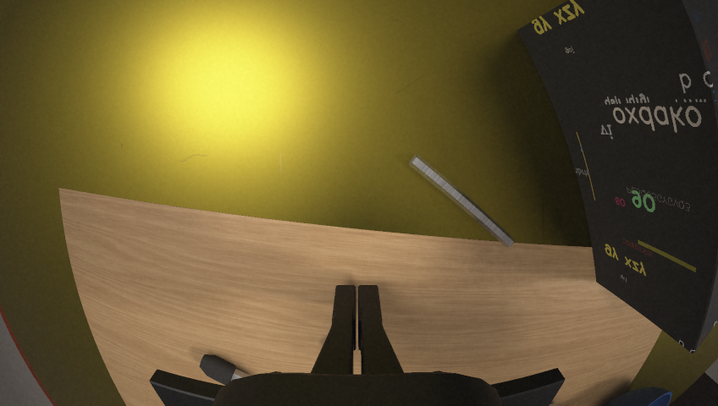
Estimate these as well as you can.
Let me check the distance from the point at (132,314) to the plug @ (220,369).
69 mm
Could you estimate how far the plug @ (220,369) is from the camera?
129 mm
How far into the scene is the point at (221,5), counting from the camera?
99 mm
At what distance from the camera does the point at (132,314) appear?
133 mm
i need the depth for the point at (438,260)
125 mm
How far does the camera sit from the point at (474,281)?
128 mm
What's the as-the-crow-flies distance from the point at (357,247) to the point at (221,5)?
127 mm
